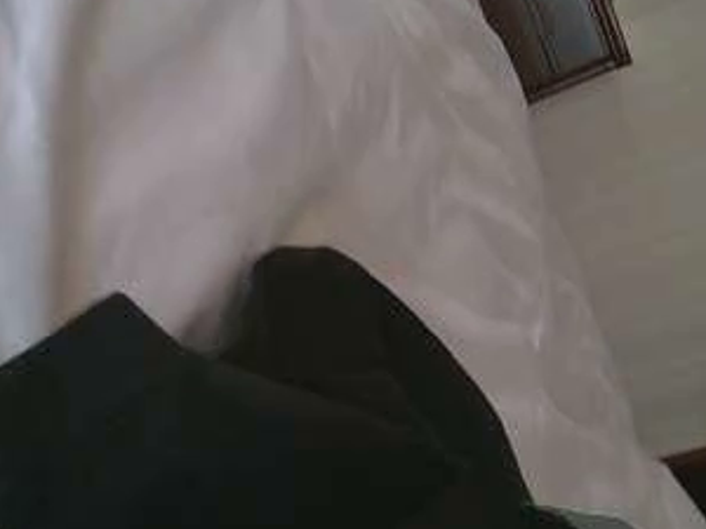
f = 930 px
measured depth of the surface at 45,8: 20 centimetres
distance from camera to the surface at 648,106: 334 centimetres
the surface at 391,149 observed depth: 52 centimetres
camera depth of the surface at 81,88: 21 centimetres
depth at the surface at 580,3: 286 centimetres
